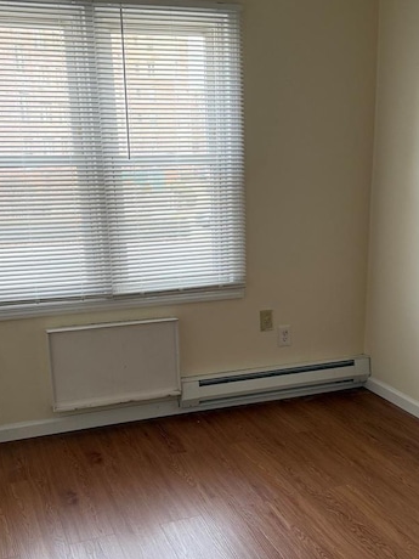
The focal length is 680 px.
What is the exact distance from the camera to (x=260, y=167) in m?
3.66

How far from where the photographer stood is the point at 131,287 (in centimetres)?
352

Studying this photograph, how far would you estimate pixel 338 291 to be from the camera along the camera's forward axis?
13.0ft

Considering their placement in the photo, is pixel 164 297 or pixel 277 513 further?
pixel 164 297

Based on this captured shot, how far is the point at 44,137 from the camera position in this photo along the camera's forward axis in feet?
10.7

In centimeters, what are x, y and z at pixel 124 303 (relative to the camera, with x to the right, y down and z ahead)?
(-43, 13, 352)

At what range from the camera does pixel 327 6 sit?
3650 mm

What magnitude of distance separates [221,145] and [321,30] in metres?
0.80

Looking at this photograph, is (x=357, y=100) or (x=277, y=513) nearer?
(x=277, y=513)

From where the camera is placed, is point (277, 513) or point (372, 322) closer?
point (277, 513)

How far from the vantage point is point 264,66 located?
359 cm

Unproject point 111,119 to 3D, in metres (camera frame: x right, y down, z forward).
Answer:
(-0.46, -0.75, 3.37)

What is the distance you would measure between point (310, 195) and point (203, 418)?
136cm

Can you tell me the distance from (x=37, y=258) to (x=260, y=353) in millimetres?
1328

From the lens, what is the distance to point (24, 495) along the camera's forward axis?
2902 mm

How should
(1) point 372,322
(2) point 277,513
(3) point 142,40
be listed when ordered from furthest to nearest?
(1) point 372,322 > (3) point 142,40 > (2) point 277,513

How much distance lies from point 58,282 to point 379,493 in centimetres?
181

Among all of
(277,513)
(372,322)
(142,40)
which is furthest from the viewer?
(372,322)

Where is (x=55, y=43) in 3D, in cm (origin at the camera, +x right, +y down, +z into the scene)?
(-69, -105, 323)

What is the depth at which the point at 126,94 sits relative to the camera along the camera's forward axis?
3.37 m

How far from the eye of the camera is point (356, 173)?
3.86 meters

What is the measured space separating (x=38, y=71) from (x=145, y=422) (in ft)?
5.90

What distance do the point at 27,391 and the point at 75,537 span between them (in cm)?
106
